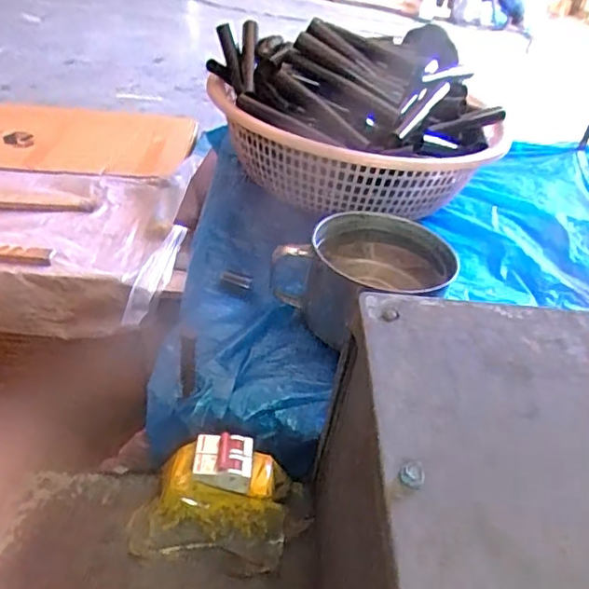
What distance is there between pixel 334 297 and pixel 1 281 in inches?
35.91

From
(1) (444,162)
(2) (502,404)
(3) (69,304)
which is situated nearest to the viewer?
(2) (502,404)

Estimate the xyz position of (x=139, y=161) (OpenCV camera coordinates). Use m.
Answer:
(-0.453, -0.388, 1.612)

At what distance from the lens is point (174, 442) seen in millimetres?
467

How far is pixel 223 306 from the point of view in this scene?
22.60 inches

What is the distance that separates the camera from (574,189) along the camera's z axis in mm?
907

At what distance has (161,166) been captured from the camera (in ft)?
5.073

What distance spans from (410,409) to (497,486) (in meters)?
0.054

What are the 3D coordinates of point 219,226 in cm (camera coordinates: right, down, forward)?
(-9.2, -8.3, 67.8)

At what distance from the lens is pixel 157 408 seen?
466 mm

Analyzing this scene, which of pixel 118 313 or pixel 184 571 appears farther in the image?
pixel 118 313

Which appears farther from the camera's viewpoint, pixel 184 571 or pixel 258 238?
pixel 258 238

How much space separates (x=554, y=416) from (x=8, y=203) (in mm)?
1398

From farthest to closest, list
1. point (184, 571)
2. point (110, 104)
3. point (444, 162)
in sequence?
1. point (110, 104)
2. point (444, 162)
3. point (184, 571)

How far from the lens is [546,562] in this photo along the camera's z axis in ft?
0.753

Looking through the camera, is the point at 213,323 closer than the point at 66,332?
Yes

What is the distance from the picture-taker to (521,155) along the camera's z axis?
3.156ft

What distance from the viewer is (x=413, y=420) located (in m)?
0.279

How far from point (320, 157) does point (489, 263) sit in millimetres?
252

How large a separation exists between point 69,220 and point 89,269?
0.196 m

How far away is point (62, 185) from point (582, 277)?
1258 millimetres

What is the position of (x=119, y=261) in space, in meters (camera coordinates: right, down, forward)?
(-0.390, -0.074, 1.233)

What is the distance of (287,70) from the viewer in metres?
0.668
